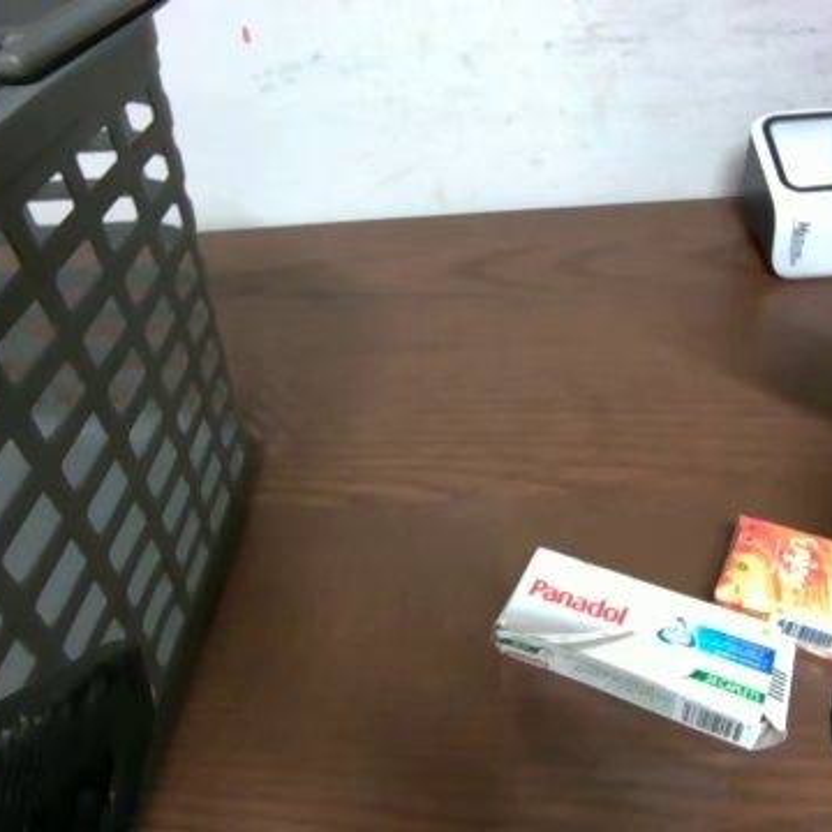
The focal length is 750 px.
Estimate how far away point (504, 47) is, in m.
0.587
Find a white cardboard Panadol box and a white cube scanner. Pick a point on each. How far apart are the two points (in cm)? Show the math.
White cardboard Panadol box: at (666, 650), depth ≈ 33.1 cm
White cube scanner: at (821, 241), depth ≈ 54.5 cm
Gap in the image plane ≈ 28.3 cm
Depth gap = 54.5 - 33.1 = 21.4 cm
Distance = √(gap in the image plane² + depth gap²) = √(28.3² + 21.4²) = 35.5 cm
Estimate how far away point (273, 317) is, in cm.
57.8
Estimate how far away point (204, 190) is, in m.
0.663
